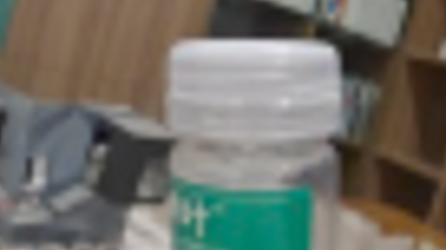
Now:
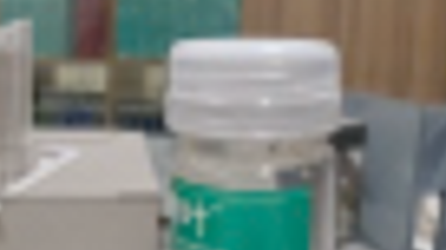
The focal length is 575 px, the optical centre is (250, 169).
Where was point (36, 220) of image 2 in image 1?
out of view
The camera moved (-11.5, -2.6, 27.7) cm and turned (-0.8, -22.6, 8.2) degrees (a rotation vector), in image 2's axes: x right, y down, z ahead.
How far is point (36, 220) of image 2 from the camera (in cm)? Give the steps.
Same point in image 1: out of view, so can't triangulate
Depth by eye ~ 54.8 cm
